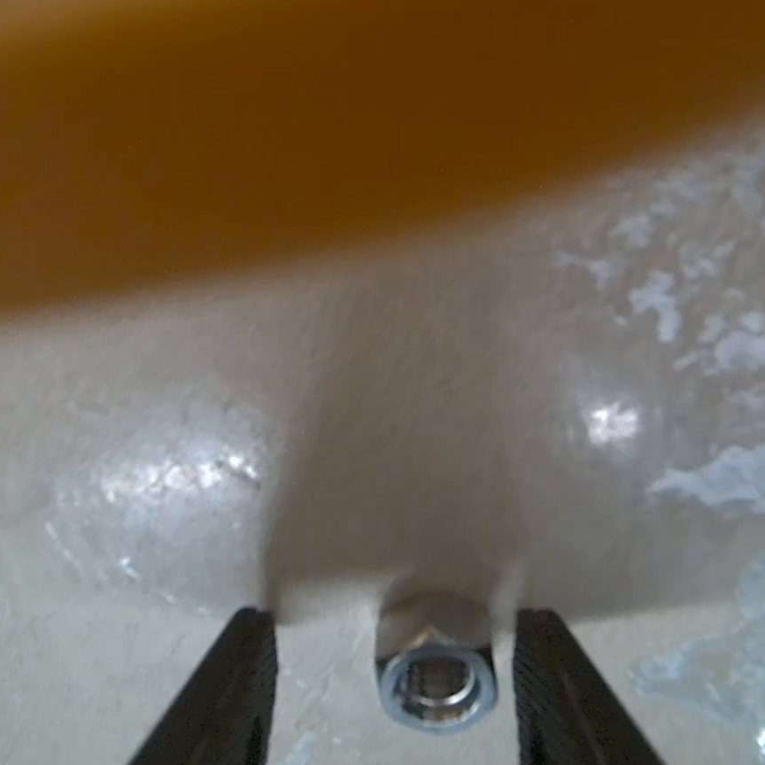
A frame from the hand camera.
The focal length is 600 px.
Please work out how wide the small nut at (436, 678) is.
0.7 inches
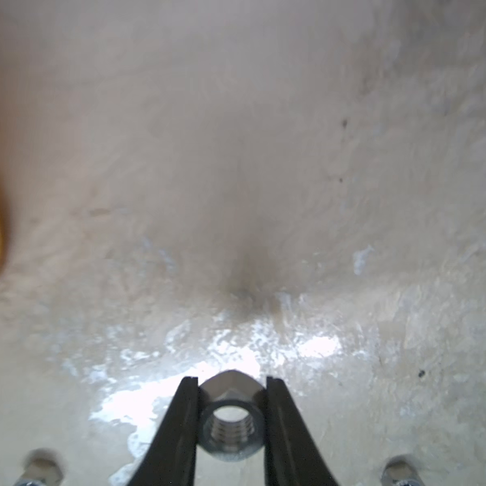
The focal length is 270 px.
Please work out how wide the nut at (230, 434) is.
0.7 inches
